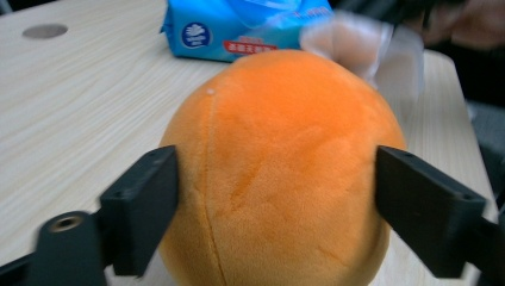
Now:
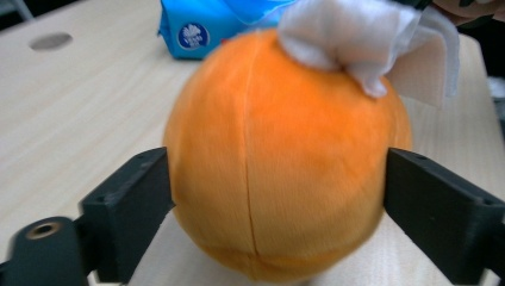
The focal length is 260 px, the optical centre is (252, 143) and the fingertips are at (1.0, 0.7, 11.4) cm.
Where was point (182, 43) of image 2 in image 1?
[185, 42]
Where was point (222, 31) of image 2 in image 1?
[225, 33]
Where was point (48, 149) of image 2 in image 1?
[44, 136]
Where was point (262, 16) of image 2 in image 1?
[265, 21]
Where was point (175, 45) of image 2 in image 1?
[177, 43]
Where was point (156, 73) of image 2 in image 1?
[156, 68]
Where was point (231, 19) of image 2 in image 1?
[235, 22]
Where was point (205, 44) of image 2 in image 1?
[207, 44]
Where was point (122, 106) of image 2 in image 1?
[122, 97]
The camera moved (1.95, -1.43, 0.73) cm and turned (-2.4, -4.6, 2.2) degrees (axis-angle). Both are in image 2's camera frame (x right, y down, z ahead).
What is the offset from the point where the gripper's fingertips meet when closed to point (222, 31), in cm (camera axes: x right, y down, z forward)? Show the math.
Same point in image 1: (225, 33)
Lens distortion: small
Corrected for the turn = (225, 33) rotated by (2.4, 4.6, -2.2) degrees = (241, 21)
Parallax in x = 241 - 222 = 19 px
Pixels from centre = 241 - 252 = -11 px
Depth = (focal length * move right - pixels from centre * move ahead) / parallax = (260 * 1.95 - (-11) * 0.73) / 19 = (507 - (-8.03)) / 19 = 515.03 / 19 = 27.1 cm
Right of the camera = (x - centre x) * depth / focal length = (222 - 252) * 27.1 / 260 = -3.1 cm
Down from the camera = (y - centre y) * depth / focal length = (31 - 143) * 27.1 / 260 = -11.7 cm
From the fingertips = (right, down, depth) - fingertips = (-3.1, -11.7, 27.1) - (1.0, 0.7, 11.4) = (-4.1, -12.4, 15.7) cm
Would closing now pinch that exact spot? no
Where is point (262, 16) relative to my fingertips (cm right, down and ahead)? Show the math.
Same point in image 1: (265, 21)
Lens distortion: small
Corrected for the turn = (265, 21) rotated by (2.4, 4.6, -2.2) degrees = (281, 6)
Parallax in x = 281 - 262 = 19 px
Pixels from centre = 281 - 252 = 29 px
Depth = (focal length * move right - pixels from centre * move ahead) / parallax = (260 * 1.95 - 29 * 0.73) / 19 = (507 - 21.17) / 19 = 485.83 / 19 = 25.6 cm
Right of the camera = (x - centre x) * depth / focal length = (262 - 252) * 25.6 / 260 = 1.0 cm
Down from the camera = (y - centre y) * depth / focal length = (16 - 143) * 25.6 / 260 = -12.5 cm
From the fingertips = (right, down, depth) - fingertips = (1.0, -12.5, 25.6) - (1.0, 0.7, 11.4) = (0.0, -13.2, 14.2) cm
Would closing now pinch that exact spot? no
